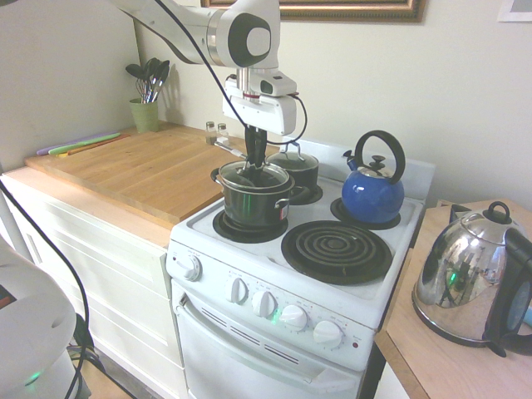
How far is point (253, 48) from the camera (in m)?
0.56
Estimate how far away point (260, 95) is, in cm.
65.7
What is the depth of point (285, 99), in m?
0.64
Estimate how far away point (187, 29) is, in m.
0.57
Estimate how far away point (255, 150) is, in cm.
75.1
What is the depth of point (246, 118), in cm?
72.5
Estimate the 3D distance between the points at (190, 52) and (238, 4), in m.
0.12
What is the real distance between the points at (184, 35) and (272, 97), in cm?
19.1
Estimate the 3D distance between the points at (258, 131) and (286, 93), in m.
0.12
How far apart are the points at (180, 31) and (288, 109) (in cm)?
23.8
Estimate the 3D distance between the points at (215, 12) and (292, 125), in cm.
24.2
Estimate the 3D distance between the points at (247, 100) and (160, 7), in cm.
24.4
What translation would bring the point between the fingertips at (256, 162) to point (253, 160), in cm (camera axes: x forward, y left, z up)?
-0.6, 0.8, 0.5
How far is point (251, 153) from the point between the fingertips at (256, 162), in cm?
2.7
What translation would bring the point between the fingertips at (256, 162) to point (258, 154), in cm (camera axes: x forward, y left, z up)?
-2.7, -0.7, 1.6
